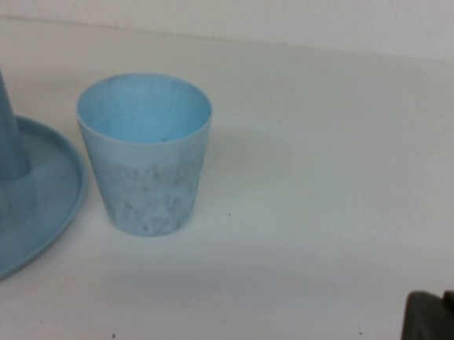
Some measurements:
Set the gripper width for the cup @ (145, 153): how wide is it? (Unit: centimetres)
I'd put it at 6.8 cm.
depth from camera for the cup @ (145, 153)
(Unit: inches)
Around 10.3 in.
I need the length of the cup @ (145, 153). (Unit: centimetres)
10.5 cm or so.
